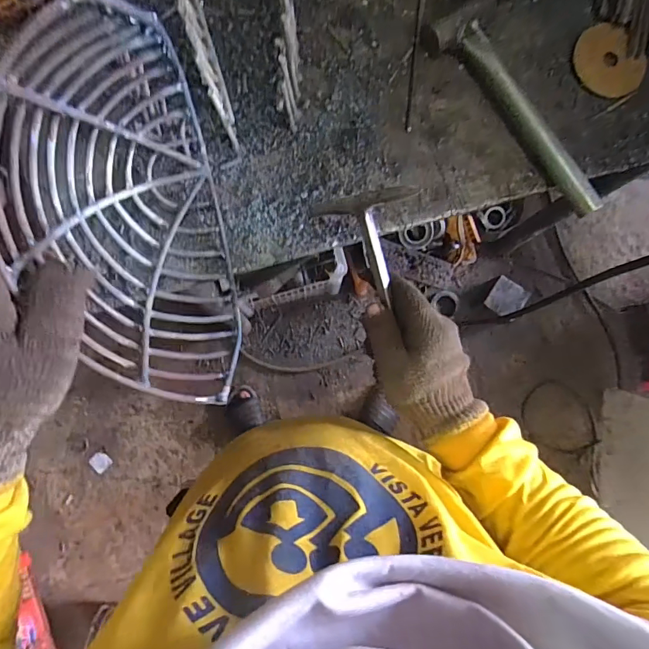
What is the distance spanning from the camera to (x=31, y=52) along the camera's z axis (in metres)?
0.225

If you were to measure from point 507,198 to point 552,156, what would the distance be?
0.052 meters

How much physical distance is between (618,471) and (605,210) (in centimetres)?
73.6

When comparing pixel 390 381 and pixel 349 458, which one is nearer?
pixel 349 458

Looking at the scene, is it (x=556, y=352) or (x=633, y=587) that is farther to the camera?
(x=556, y=352)

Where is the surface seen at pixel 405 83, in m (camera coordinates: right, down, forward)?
(0.082, -0.244, 0.463)

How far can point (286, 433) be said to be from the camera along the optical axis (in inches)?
14.69

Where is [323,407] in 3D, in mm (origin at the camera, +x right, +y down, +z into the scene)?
(-4, 241, 1291)

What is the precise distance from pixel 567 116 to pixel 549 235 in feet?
3.259

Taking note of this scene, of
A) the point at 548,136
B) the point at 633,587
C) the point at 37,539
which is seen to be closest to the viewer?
the point at 633,587

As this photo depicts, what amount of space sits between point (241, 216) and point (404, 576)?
0.348 meters

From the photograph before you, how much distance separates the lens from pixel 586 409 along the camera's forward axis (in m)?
1.323

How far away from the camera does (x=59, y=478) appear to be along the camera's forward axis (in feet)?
4.110

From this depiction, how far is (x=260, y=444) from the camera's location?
371 mm

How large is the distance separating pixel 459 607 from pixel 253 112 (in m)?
0.441

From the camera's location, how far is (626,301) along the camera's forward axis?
132.0 cm

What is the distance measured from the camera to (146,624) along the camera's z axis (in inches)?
8.75

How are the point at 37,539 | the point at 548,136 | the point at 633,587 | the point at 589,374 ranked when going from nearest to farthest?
the point at 633,587 < the point at 548,136 < the point at 37,539 < the point at 589,374

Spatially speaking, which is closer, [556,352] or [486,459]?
[486,459]

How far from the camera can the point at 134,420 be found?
1.285 m

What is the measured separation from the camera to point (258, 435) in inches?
15.44

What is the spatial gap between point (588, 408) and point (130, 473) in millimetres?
1366

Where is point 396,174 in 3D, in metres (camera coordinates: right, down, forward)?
(0.072, -0.150, 0.455)
